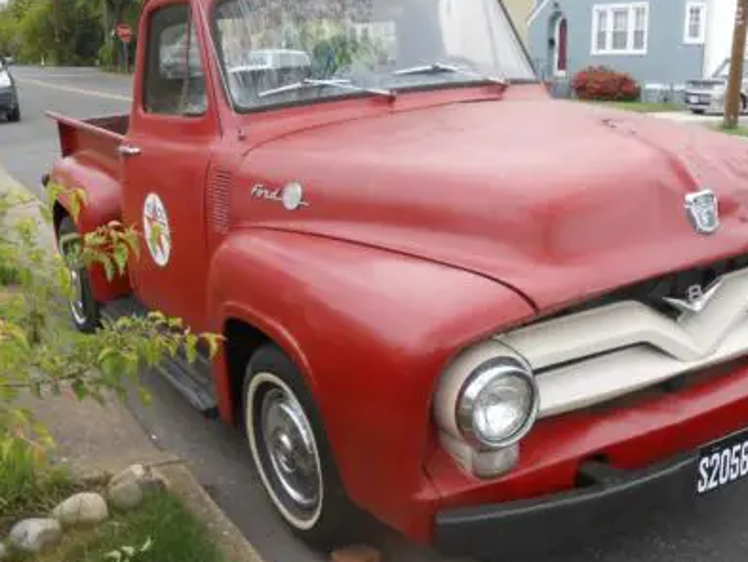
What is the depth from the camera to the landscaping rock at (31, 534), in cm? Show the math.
Edge pixels: (8, 535), (62, 533)
Actual span across the view ~ 18.3 cm
Span in the image = sqrt((62 - 8)**2 + (535 - 533)**2) = 54 px
Focal length ~ 980 px
Depth = focal length * actual span / span in the image = 980 * 18.3 / 54 = 332.1 cm
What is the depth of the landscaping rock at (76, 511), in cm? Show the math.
Edge pixels: (51, 512), (108, 509)
Actual span across the view ~ 20.3 cm
Span in the image = sqrt((108 - 51)**2 + (512 - 509)**2) = 57 px
Depth = focal length * actual span / span in the image = 980 * 20.3 / 57 = 349.0 cm
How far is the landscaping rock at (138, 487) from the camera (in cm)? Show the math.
Edge pixels: (109, 504), (156, 469)
Actual span across the view ~ 21.6 cm
Span in the image = sqrt((156 - 109)**2 + (504 - 469)**2) = 59 px
Depth = focal length * actual span / span in the image = 980 * 21.6 / 59 = 358.8 cm
